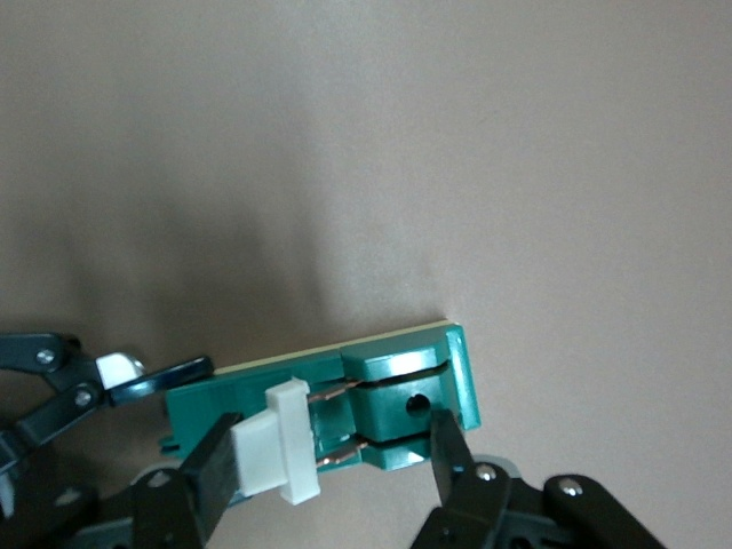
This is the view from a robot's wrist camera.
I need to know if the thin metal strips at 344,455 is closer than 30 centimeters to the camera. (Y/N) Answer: Y
